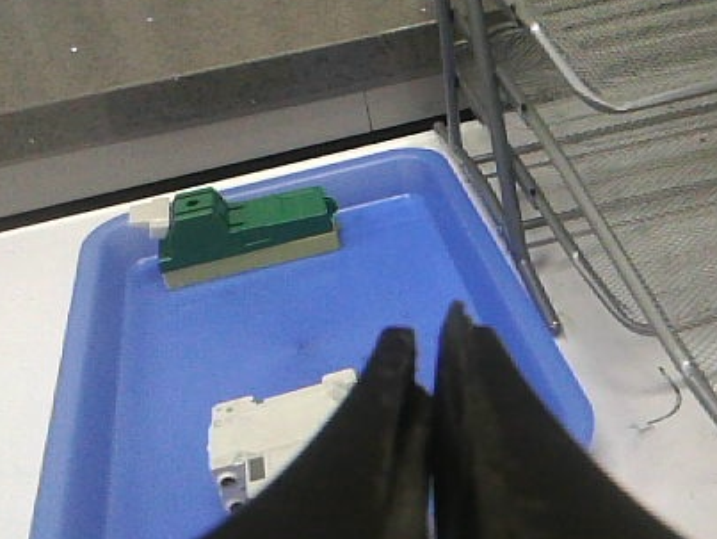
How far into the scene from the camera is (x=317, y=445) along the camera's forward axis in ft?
0.293

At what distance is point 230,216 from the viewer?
0.598 meters

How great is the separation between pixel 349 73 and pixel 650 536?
25.38 inches

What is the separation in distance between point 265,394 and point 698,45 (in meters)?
0.297

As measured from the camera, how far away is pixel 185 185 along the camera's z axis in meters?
0.725

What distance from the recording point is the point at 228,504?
0.426m

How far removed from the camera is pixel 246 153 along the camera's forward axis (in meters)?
0.718

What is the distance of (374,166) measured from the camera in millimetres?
633

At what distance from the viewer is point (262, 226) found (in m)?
0.585

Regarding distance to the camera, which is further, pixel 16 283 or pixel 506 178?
pixel 16 283

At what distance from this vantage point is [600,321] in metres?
0.499

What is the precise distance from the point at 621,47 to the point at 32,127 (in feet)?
1.464

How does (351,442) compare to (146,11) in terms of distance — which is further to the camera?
(146,11)

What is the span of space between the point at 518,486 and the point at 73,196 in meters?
0.684

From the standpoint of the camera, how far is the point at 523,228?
565 mm

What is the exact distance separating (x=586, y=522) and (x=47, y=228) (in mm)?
685

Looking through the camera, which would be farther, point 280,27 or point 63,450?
point 280,27

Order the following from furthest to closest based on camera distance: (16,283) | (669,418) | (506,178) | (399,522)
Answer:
(16,283), (506,178), (669,418), (399,522)

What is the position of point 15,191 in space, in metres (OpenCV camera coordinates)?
(-0.263, -0.062, 0.702)

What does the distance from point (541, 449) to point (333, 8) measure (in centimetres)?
70.0

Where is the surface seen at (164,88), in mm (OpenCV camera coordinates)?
(-146, -138, 670)

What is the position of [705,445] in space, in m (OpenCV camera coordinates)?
(0.166, 0.085, 0.416)

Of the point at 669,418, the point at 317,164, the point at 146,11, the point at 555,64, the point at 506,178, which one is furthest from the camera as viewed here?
the point at 146,11
